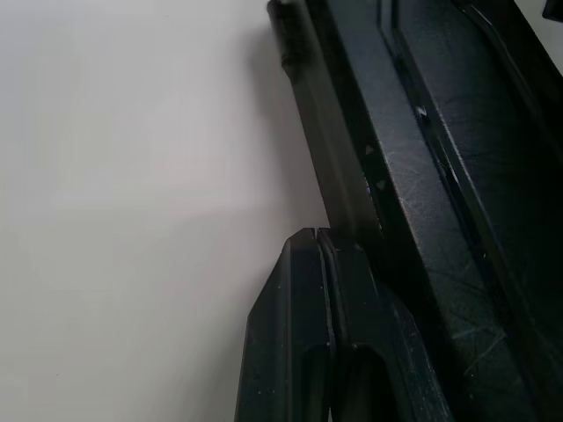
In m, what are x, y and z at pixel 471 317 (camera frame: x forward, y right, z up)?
(0.065, 0.036, -0.020)

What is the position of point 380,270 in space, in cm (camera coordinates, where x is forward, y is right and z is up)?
(7.5, 2.1, -1.3)

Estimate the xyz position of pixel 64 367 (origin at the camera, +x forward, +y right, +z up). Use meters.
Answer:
(0.083, -0.052, -0.038)

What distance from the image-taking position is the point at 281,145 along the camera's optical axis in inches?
4.46

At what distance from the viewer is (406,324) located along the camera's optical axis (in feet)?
0.197

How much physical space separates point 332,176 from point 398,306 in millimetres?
43

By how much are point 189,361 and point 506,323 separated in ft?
0.231

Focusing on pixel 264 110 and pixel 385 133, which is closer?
pixel 385 133

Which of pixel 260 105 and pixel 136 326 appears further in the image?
pixel 260 105

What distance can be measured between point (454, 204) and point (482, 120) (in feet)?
0.097

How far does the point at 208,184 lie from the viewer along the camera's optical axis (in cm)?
10.4

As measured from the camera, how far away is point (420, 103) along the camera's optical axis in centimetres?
8.6

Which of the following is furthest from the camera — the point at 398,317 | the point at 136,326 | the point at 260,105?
the point at 260,105

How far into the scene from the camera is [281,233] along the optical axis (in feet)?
0.333

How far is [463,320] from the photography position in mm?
65

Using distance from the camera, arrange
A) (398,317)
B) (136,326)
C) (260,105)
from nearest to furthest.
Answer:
1. (398,317)
2. (136,326)
3. (260,105)

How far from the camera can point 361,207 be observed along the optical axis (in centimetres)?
8.0

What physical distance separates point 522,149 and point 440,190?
31mm

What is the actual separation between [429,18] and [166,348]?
11.7 cm

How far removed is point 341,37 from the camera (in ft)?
0.292

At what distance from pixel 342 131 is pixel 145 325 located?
0.228ft

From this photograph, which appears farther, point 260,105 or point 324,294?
point 260,105

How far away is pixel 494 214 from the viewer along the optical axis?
7.9 centimetres
